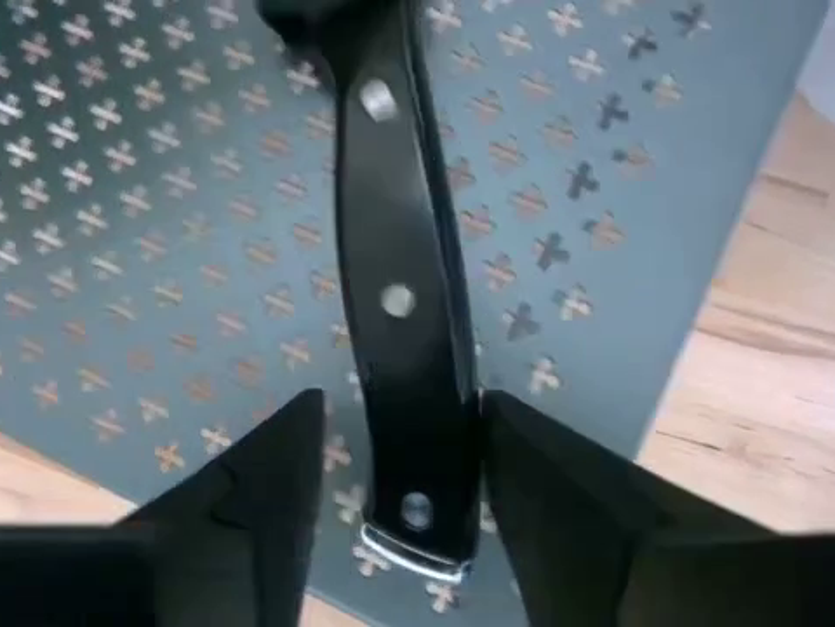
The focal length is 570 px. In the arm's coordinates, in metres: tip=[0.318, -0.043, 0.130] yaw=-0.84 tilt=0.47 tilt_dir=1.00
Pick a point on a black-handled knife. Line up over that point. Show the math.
Black-handled knife: at (400, 298)
Going straight down, the gripper lands at: (408, 413)
Gap right in the image: about -0.001 m
Gap up in the image: about 0.021 m
Image right, in the arm's axes = (cos(yaw), sin(yaw)) = (cos(-0.84), sin(-0.84)) = (0.667, -0.745)
Image up, in the arm's axes = (-sin(yaw), cos(yaw)) = (0.745, 0.667)
Move = gap right * image right + gap up * image up = -0.001 * (0.667, -0.745) + 0.021 * (0.745, 0.667) = (0.015, 0.015) m
Goal = tip + move = (0.318, -0.043) + (0.015, 0.015) = (0.333, -0.028) m
Length of the move = sqrt(0.015^2 + 0.015^2) = 0.021 m
Lined up already (within 0.02 m)? 0.021 >= 0.02, so no
